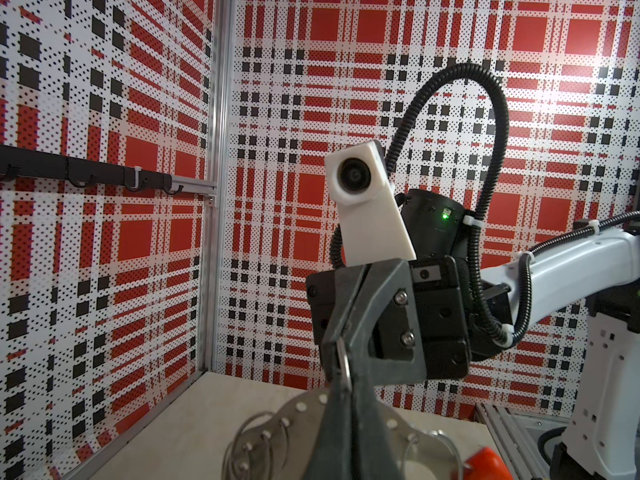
**Question:** What's the depth of the spot at pixel (313, 367) in this frame? Answer in metres.
**Answer:** about 0.749 metres

**Question:** Compute the depth of the spot at pixel (118, 266) in camera coordinates. Answer in metres.
**Answer:** about 0.545 metres

**Question:** Depth estimate for the spot at pixel (387, 27), please. Answer in metres.
**Answer:** about 0.625 metres

**Question:** Judging by depth only, is the spot at pixel (307, 18) nearer to the viewer than the spot at pixel (113, 87)? (Y/N)
**Answer:** N

**Question:** Estimate the real-world distance between the spot at pixel (183, 41) and the spot at pixel (295, 42). Answer in metres.
**Answer:** about 0.246 metres

